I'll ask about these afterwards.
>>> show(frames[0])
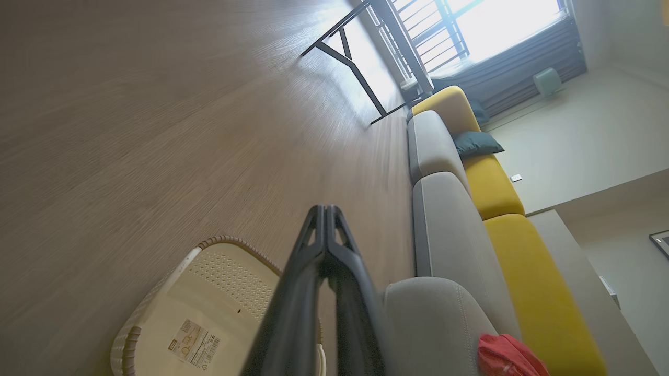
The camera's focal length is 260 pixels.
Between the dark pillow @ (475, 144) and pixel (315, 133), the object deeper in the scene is the dark pillow @ (475, 144).
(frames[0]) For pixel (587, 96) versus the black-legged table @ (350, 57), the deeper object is pixel (587, 96).
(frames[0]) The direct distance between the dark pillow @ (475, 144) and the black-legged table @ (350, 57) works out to 1.63 metres.
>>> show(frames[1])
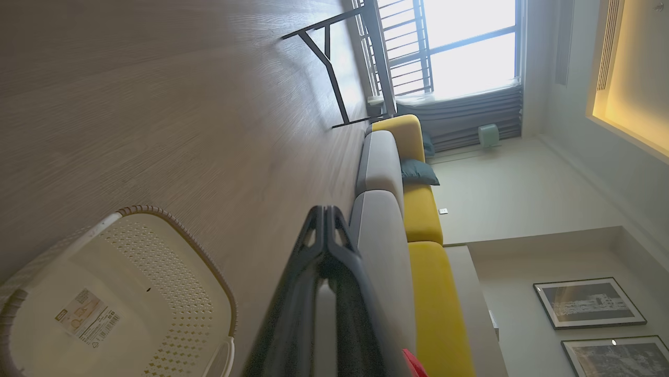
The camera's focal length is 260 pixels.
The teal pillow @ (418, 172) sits 2.75 metres from the camera.
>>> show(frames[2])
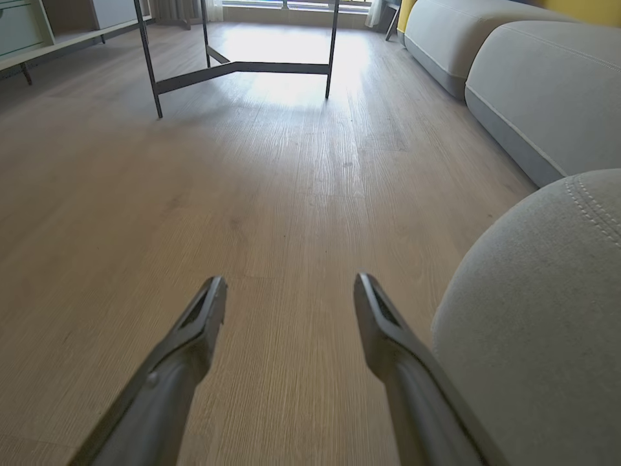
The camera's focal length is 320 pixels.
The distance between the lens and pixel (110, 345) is 0.46 metres.
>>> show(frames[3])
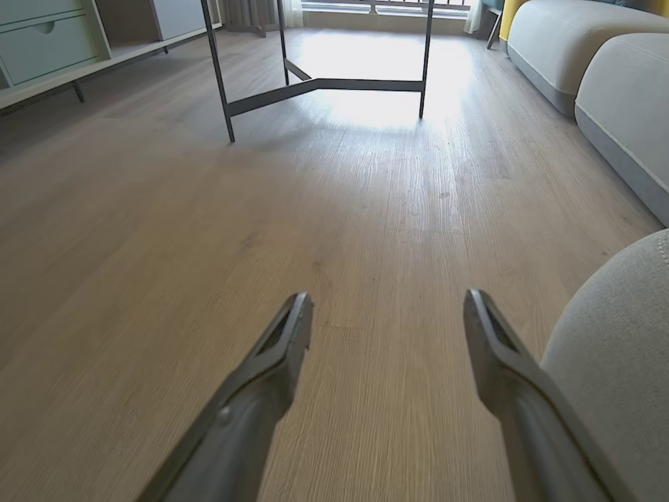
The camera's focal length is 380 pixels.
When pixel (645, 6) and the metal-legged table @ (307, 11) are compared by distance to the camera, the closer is pixel (645, 6).
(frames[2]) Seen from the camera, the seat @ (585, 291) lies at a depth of 0.21 metres.
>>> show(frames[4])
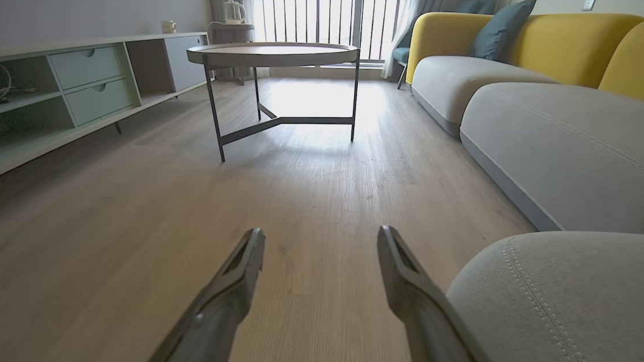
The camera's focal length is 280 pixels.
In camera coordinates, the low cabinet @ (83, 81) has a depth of 1.22 metres.
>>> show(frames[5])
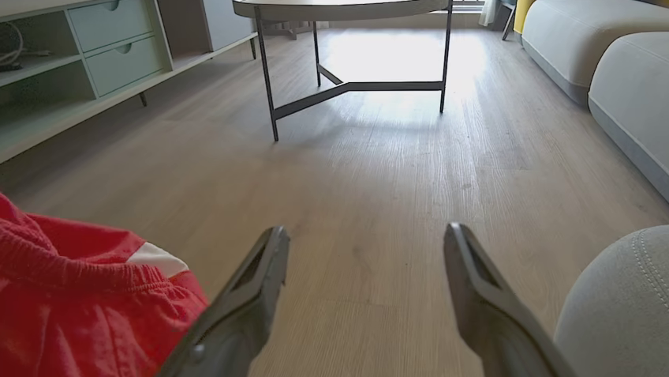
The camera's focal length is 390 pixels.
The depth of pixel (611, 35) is 1.29 metres.
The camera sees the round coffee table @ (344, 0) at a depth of 1.24 metres.
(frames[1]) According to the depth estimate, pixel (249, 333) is 0.68 metres from the camera.
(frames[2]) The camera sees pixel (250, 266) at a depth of 0.60 metres.
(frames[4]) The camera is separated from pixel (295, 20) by 3.33 metres.
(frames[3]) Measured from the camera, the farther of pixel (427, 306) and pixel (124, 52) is pixel (124, 52).
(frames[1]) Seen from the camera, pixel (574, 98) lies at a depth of 2.58 metres.
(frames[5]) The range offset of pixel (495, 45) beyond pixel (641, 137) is 1.46 metres.
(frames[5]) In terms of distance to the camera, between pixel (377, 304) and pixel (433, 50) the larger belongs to pixel (433, 50).
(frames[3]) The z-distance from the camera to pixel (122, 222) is 0.92 metres.
